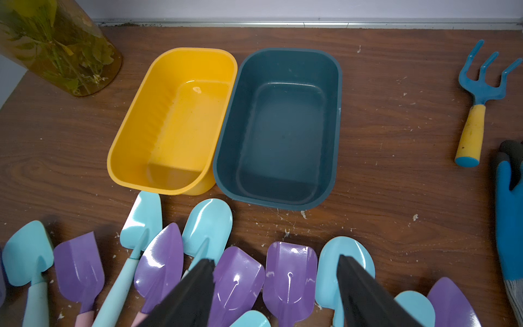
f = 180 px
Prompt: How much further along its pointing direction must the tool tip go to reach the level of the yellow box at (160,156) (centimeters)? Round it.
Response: 25cm

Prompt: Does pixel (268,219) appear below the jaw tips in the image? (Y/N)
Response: N

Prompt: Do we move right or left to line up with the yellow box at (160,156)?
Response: Left

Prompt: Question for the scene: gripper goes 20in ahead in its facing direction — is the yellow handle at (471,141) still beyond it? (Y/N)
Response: N

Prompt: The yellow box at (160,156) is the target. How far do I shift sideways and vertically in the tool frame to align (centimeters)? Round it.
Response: 21cm to the left, then 5cm down

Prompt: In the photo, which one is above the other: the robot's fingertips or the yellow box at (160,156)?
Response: The yellow box at (160,156)

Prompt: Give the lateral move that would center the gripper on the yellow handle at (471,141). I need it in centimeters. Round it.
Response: 30cm to the right

